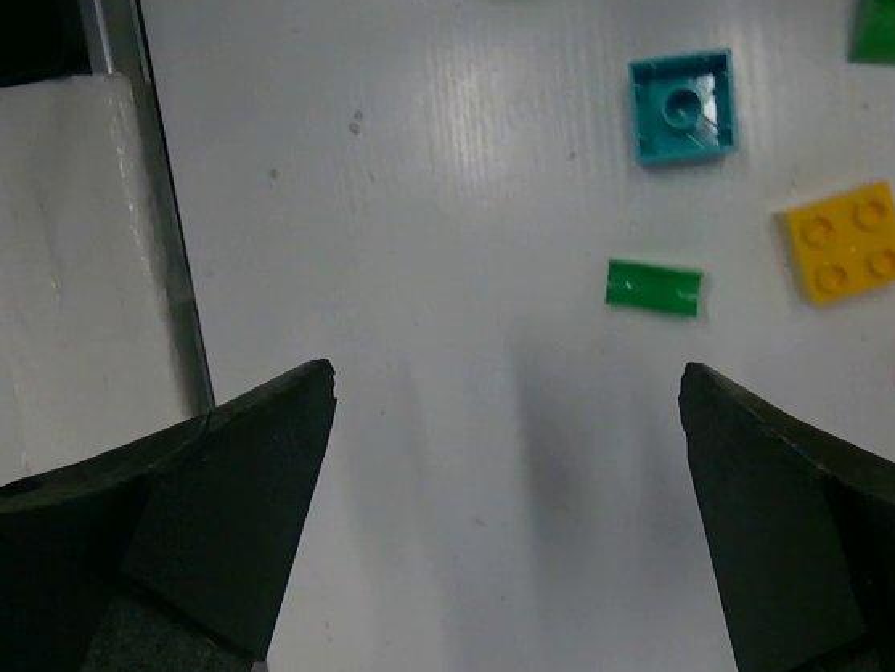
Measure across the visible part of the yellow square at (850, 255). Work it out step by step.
Real size ≈ 3.1 cm
Edge pixels: (832, 197), (861, 291)
Size in pixels = sqrt((861 - 832)^2 + (291 - 197)^2) = 98 px
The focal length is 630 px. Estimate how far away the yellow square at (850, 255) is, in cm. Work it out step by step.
Depth = focal length * real size / size in pixels = 630 * 3.1 / 98 = 19.9 cm
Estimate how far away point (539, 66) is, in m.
0.23
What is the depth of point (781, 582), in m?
0.09
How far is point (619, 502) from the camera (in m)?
0.24
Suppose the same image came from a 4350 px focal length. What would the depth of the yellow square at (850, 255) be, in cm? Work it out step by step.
Depth = focal length * real size / size in pixels = 4350 * 3.1 / 98 = 137.6 cm
